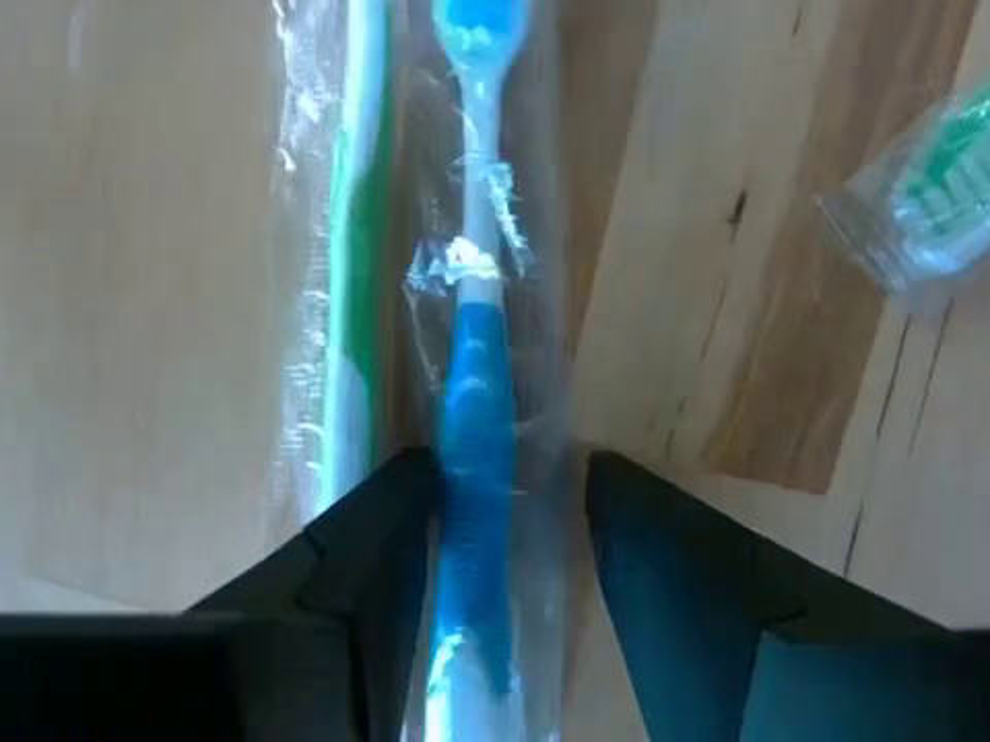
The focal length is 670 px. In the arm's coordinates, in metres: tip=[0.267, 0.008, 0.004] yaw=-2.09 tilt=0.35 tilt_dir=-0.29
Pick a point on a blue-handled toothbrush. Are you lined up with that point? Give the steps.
Blue-handled toothbrush: at (477, 392)
Where the gripper would land: (511, 492)
Offset right in the picture ~ -0.005 m
Offset up in the picture ~ 0.017 m
Picture right, in the arm's axes = (cos(yaw), sin(yaw)) = (cos(-2.09), sin(-2.09)) = (-0.496, -0.868)
Picture up, in the arm's axes = (-sin(yaw), cos(yaw)) = (0.868, -0.496)
Move = offset right * picture right + offset up * picture up = -0.005 * (-0.496, -0.868) + 0.017 * (0.868, -0.496) = (0.017, -0.004) m
New position = tip + move = (0.267, 0.008) + (0.017, -0.004) = (0.284, 0.004) m
Length of the move = sqrt(0.017**2 + (-0.004)**2) = 0.017 m
Lined up (within 0.02 m)? 0.017 < 0.02, so yes
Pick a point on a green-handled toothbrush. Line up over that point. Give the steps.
Green-handled toothbrush: at (353, 248)
Where the gripper would land: (511, 492)
Offset right in the picture ~ -0.023 m
Offset up in the picture ~ 0.038 m
Picture right, in the arm's axes = (cos(yaw), sin(yaw)) = (cos(-2.09), sin(-2.09)) = (-0.496, -0.868)
Picture up, in the arm's axes = (-sin(yaw), cos(yaw)) = (0.868, -0.496)
Move = offset right * picture right + offset up * picture up = -0.023 * (-0.496, -0.868) + 0.038 * (0.868, -0.496) = (0.044, 0.001) m
New position = tip + move = (0.267, 0.008) + (0.044, 0.001) = (0.311, 0.009) m
Length of the move = sqrt(0.044**2 + 0.001**2) = 0.044 m
Lined up before moving (within 0.02 m)? 0.044 >= 0.02, so no
